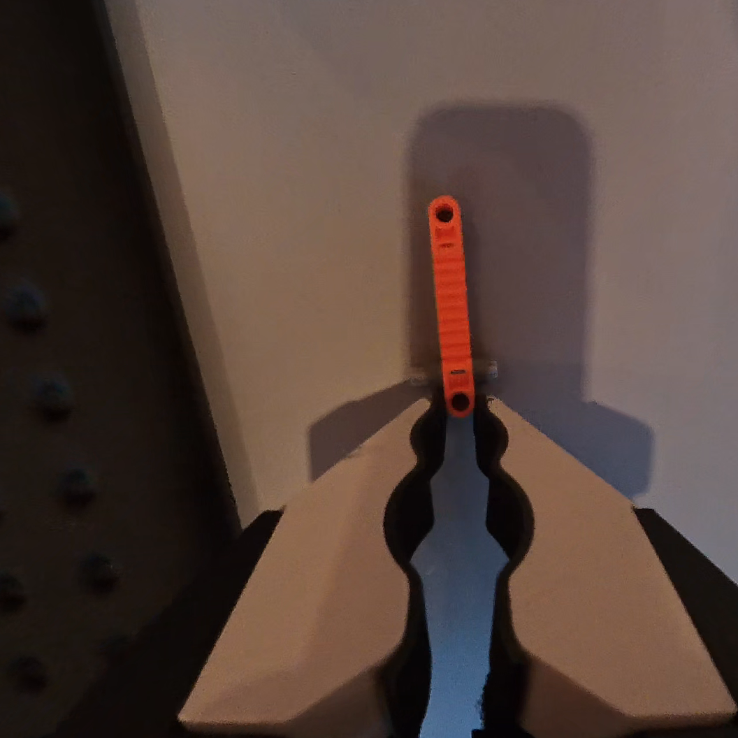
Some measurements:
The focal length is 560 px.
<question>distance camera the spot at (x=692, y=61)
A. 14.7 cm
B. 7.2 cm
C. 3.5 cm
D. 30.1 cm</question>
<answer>A</answer>
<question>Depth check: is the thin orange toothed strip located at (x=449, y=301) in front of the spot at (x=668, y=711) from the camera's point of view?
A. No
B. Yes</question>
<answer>A</answer>
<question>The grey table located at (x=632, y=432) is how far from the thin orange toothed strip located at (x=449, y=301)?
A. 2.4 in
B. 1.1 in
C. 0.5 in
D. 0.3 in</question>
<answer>A</answer>
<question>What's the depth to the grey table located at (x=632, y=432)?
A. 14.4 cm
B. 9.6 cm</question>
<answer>A</answer>
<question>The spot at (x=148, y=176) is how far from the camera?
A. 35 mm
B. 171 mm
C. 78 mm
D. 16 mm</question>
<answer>B</answer>
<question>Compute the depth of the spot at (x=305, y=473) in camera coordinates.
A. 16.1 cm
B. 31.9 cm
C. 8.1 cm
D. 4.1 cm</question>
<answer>A</answer>
